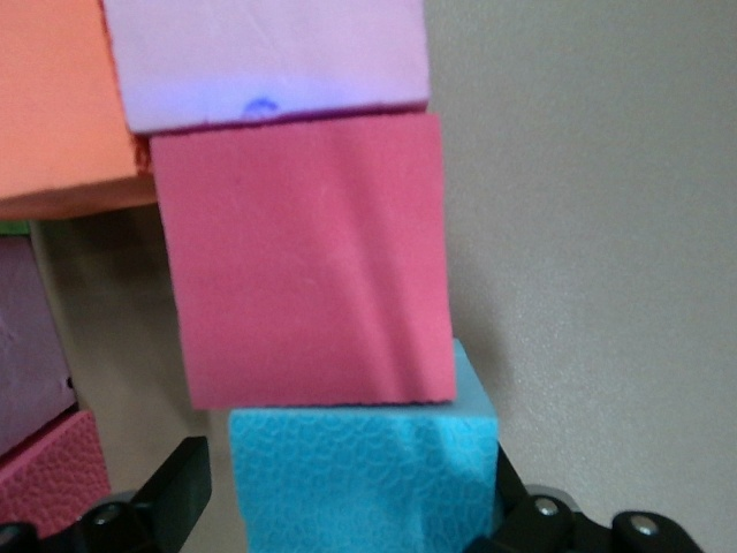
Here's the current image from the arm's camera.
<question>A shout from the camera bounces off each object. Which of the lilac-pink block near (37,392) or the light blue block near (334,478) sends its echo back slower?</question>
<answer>the lilac-pink block</answer>
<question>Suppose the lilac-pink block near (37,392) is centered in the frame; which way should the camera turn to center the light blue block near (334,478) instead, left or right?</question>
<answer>right</answer>
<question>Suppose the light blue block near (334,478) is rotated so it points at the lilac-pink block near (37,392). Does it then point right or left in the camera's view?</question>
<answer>left</answer>
